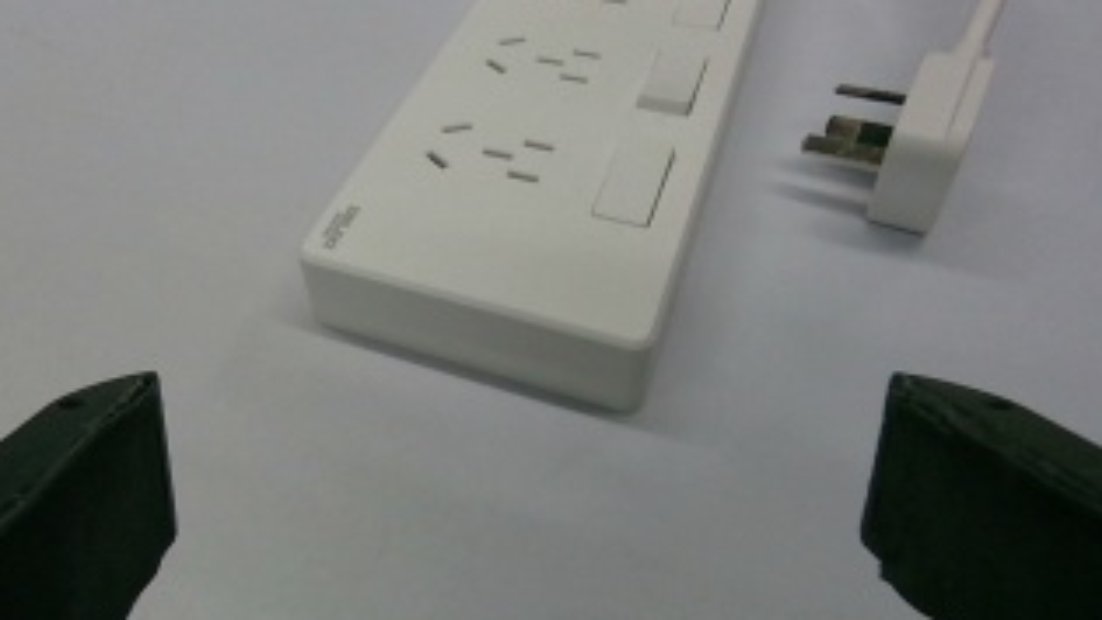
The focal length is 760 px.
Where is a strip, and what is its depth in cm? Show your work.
Location: (547, 155)
Edges: (414, 89), (705, 177)
Apparent span = √((705 - 414)² + (177 - 89)²) = 304 px
True span ≈ 8.4 cm
Distance from the camera = focal length × true span / apparent span = 760 × 8.4 / 304 = 21.0 cm
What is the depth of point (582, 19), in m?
0.23
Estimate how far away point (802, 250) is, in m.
0.20
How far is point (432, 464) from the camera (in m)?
0.17
